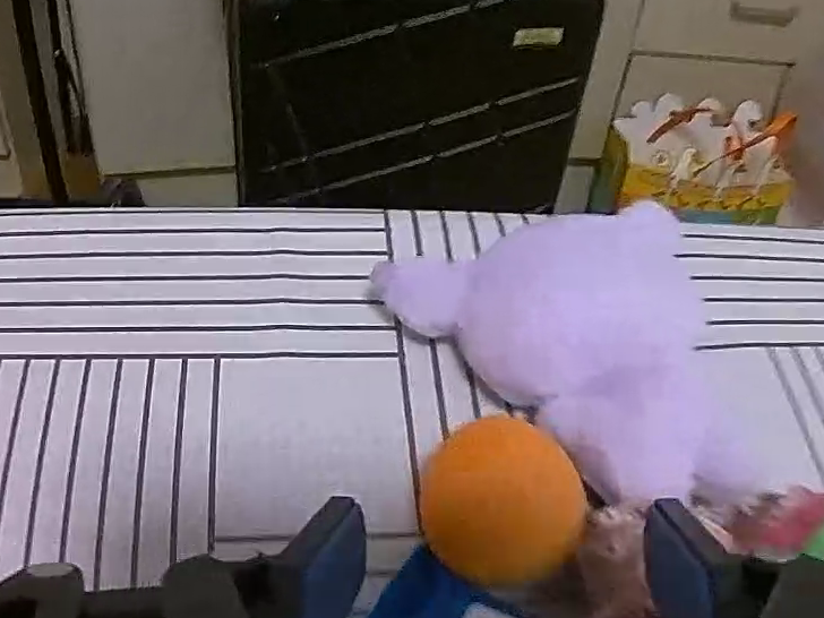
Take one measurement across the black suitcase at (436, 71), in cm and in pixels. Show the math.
Actual size ≈ 34.6 cm
Edge pixels: (230, 86), (593, 60)
Size in the image = √((593 - 230)² + (86 - 60)²) = 364 px
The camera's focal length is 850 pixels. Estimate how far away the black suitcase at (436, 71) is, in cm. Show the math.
Depth = focal length · actual size / size in the image = 850 · 34.6 / 364 = 80.8 cm
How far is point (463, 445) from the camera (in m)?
0.197
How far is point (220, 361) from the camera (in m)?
0.240
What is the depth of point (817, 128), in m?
1.076
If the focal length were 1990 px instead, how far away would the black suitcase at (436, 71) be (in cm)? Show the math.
Depth = focal length · actual size / size in the image = 1990 · 34.6 / 364 = 189.2 cm
